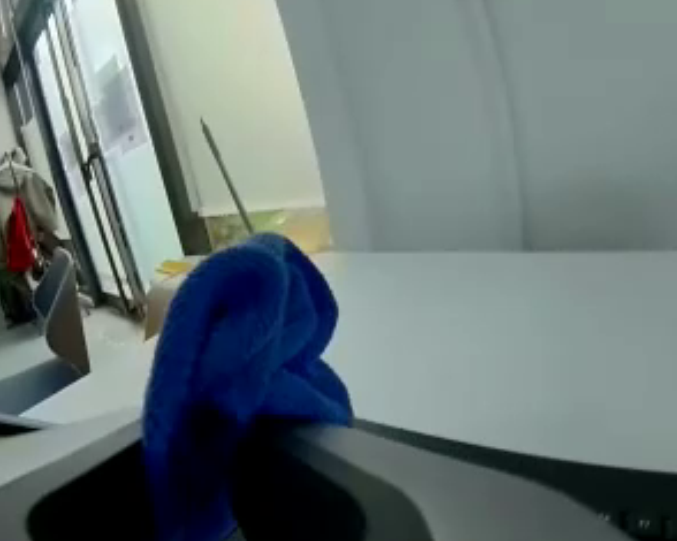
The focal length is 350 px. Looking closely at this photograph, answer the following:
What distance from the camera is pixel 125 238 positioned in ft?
5.971

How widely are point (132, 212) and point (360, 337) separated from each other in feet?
5.979

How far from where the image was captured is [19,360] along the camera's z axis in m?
1.682

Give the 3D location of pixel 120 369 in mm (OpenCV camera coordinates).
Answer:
(-243, 124, 345)

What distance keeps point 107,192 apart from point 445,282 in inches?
78.62

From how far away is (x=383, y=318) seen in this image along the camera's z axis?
0.401 metres

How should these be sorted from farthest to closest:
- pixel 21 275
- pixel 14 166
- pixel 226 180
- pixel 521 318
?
pixel 21 275, pixel 14 166, pixel 226 180, pixel 521 318

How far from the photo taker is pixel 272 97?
106.4 centimetres

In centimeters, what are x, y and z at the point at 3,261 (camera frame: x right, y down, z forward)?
(-251.4, -1.9, 184.0)

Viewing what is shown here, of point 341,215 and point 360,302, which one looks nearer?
point 360,302

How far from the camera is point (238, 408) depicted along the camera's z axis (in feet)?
0.276

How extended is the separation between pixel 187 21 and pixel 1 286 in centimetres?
288.3

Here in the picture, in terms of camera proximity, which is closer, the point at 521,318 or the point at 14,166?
the point at 521,318

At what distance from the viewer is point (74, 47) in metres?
1.408

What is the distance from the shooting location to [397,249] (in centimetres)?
73.9

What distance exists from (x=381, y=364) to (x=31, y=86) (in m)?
3.117

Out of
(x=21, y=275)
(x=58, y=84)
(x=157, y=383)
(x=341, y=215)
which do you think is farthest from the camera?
(x=21, y=275)

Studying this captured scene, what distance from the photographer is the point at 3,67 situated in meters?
1.966

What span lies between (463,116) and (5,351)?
3.076 m

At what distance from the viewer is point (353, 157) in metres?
0.686

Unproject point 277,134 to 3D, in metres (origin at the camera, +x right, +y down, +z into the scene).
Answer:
(-0.186, -0.458, 1.119)

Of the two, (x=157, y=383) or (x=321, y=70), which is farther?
(x=321, y=70)

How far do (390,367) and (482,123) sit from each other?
459 mm
